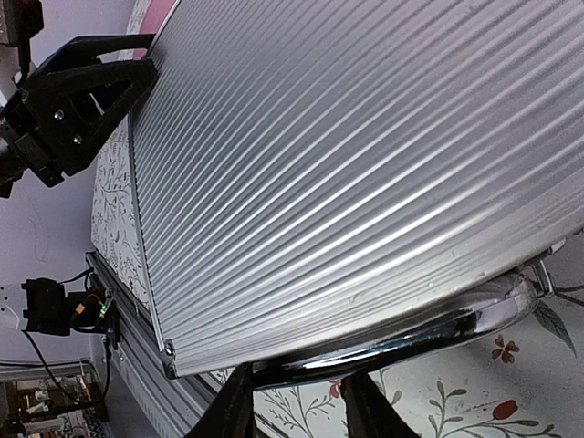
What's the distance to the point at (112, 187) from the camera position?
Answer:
The point at (112, 187) sits 43.5 cm from the camera.
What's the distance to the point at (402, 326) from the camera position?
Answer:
The point at (402, 326) sits 6.6 cm from the camera.
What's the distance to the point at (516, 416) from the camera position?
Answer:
The point at (516, 416) sits 8.0 cm from the camera.
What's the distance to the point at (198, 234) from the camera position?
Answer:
The point at (198, 234) sits 11.2 cm from the camera.
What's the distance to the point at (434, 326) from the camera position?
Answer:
The point at (434, 326) sits 6.3 cm from the camera.
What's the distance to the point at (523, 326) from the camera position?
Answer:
The point at (523, 326) sits 8.5 cm from the camera.
